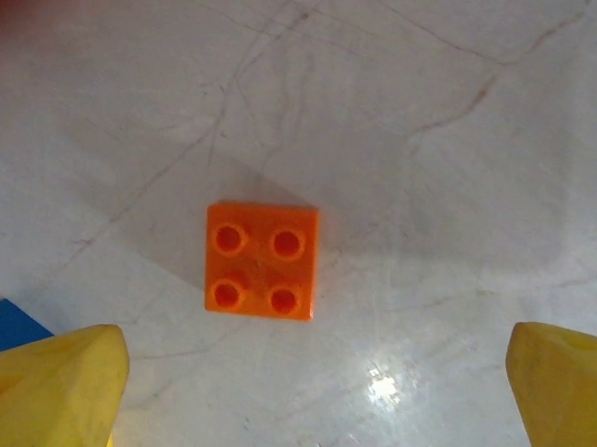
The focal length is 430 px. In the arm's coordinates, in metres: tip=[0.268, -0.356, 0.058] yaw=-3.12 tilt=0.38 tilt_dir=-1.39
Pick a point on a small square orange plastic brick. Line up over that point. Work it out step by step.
Small square orange plastic brick: at (261, 274)
Spot straight below the gripper: (322, 292)
Error right in the image ~ -0.018 m
Error up in the image ~ 0.008 m
Image right, in the arm's axes = (cos(yaw), sin(yaw)) = (cos(-3.12), sin(-3.12)) = (-1.000, -0.022)
Image up, in the arm's axes = (-sin(yaw), cos(yaw)) = (0.022, -1.000)
Move = error right * image right + error up * image up = -0.018 * (-1.000, -0.022) + 0.008 * (0.022, -1.000) = (0.018, -0.008) m
New position = tip + move = (0.268, -0.356) + (0.018, -0.008) = (0.286, -0.364) m
Distance to move = sqrt(0.018**2 + (-0.008)**2) = 0.01970 m
Already lined up (within 0.02 m)? 0.01970 < 0.02, so yes
